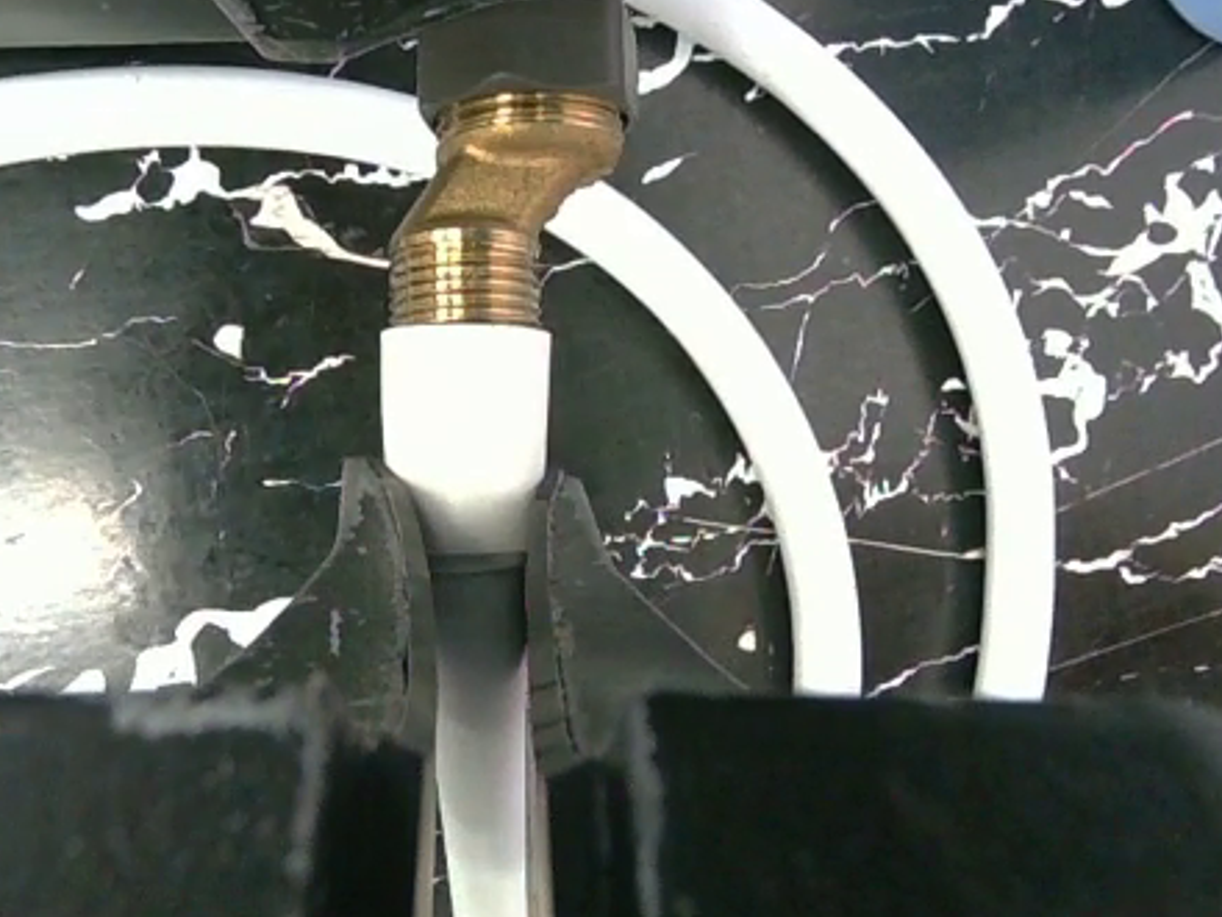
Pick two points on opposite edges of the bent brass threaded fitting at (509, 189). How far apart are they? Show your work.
Actual size ≈ 3.1 cm
Edges: (457, 321), (549, 91)
Size in the image = √((549 − 457)² + (321 − 91)²) = 248 px
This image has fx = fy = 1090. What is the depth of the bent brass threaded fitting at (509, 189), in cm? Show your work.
Depth = focal length × actual size / size in the image = 1090 × 3.1 / 248 = 13.6 cm
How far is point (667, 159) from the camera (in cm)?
23.0
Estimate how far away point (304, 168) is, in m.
0.210
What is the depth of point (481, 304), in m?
0.135
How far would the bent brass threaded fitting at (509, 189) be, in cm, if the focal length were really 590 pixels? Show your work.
Depth = focal length × actual size / size in the image = 590 × 3.1 / 248 = 7.4 cm
